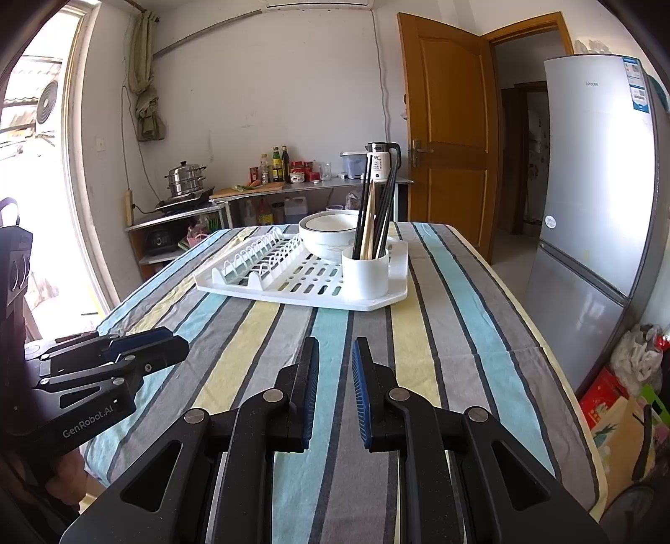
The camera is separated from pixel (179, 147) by 58.9 in.
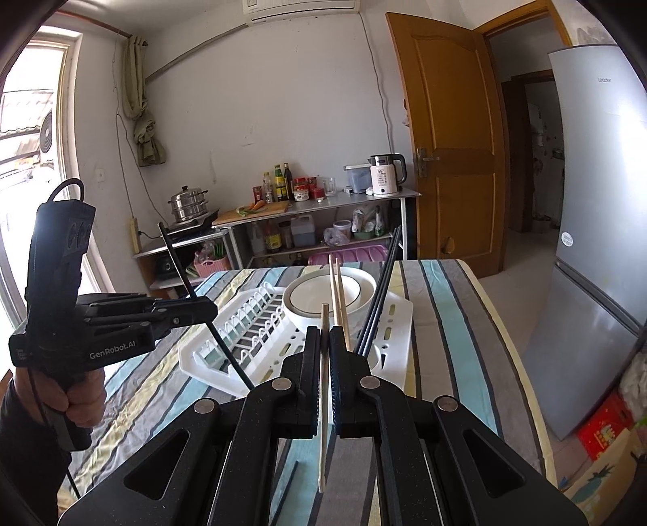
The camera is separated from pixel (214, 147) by 60.3 in.
